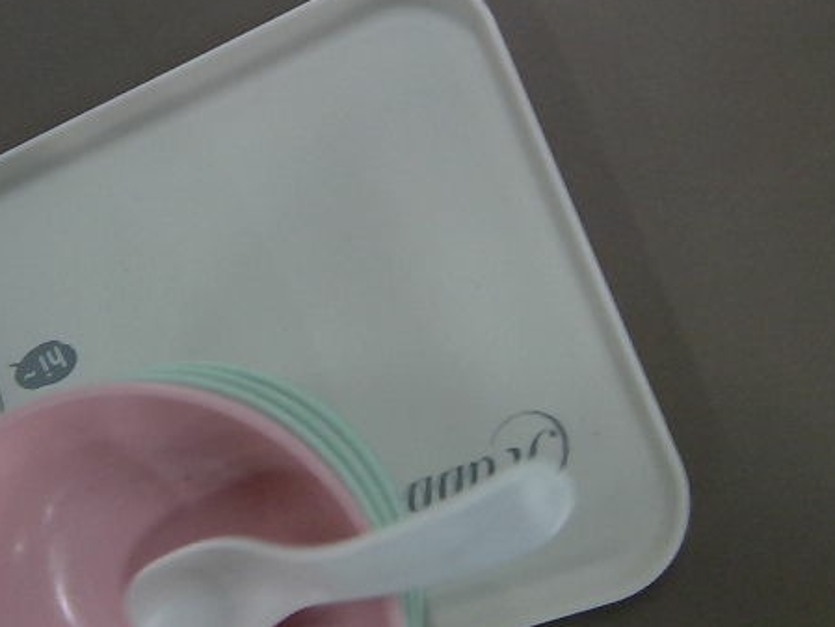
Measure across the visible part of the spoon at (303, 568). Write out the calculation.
Actual span ≈ 13.6 cm
Edges: (131, 624), (568, 482)
Span in the image = √((568 − 131)² + (624 − 482)²) = 459 px
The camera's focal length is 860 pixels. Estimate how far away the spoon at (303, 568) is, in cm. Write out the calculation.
Depth = focal length × actual span / span in the image = 860 × 13.6 / 459 = 25.5 cm
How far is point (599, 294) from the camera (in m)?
0.277
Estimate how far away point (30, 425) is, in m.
0.226
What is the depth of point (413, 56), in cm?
29.8
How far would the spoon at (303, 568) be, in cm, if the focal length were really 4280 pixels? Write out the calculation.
Depth = focal length × actual span / span in the image = 4280 × 13.6 / 459 = 126.8 cm
